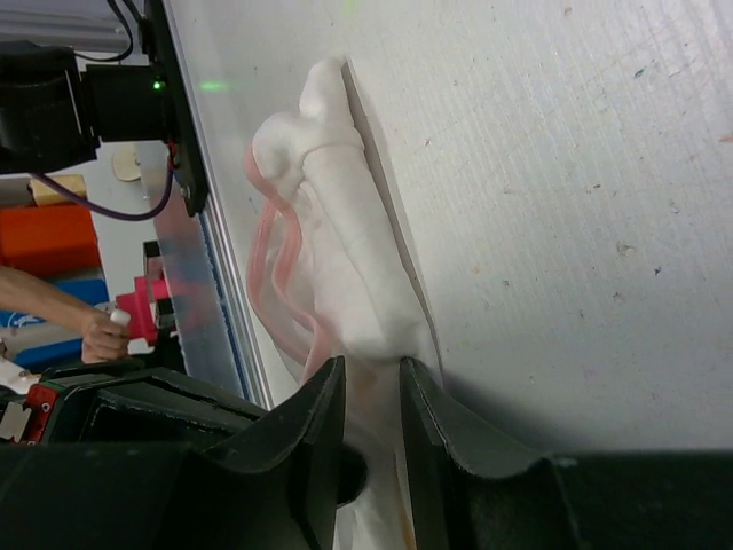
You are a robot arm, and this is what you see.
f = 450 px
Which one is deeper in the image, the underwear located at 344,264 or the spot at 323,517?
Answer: The underwear located at 344,264.
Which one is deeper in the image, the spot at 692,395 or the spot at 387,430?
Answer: The spot at 387,430.
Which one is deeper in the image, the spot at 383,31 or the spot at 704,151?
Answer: The spot at 383,31.
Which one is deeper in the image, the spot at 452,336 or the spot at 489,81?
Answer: The spot at 452,336.
